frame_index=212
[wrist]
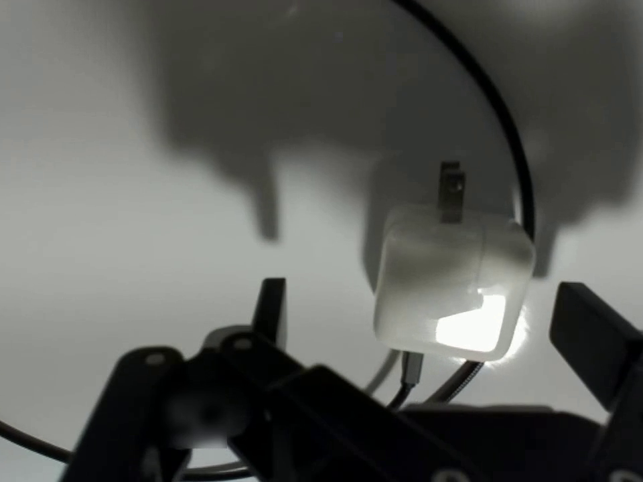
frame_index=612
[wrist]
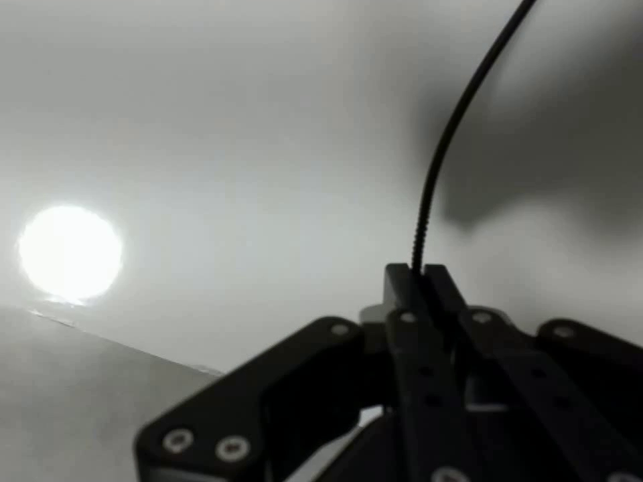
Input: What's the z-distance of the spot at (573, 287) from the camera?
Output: 23.7 cm
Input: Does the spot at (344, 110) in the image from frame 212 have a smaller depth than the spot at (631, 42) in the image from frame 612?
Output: yes
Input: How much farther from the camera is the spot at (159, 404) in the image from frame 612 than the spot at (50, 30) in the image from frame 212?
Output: 8.0 cm
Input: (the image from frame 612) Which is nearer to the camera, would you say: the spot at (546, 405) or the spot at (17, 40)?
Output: the spot at (546, 405)
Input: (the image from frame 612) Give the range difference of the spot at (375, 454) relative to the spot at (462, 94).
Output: -12.6 cm
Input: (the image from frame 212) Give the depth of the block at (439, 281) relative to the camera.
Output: 15.2 cm
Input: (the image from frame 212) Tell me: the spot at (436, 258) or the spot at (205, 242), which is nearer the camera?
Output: the spot at (436, 258)
